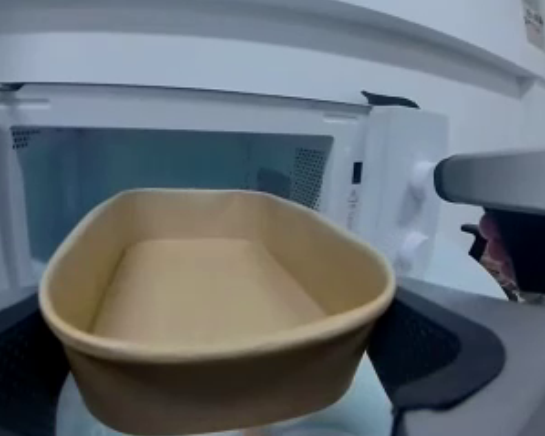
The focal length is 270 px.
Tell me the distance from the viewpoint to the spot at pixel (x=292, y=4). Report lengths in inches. 33.9
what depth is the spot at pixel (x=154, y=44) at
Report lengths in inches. 31.0
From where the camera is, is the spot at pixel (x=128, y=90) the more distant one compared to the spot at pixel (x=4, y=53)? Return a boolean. false
